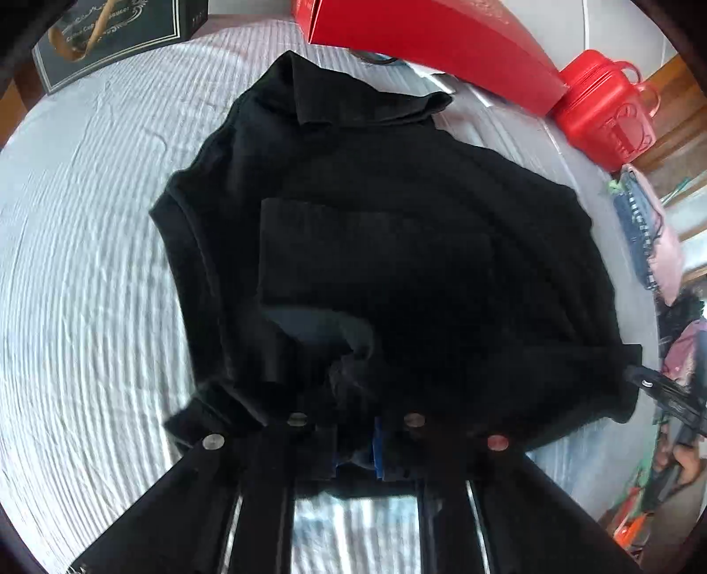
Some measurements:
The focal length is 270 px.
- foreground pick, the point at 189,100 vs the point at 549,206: The point at 189,100
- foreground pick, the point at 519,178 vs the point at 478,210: The point at 478,210
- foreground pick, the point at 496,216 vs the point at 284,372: The point at 284,372
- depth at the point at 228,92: 7.3 inches
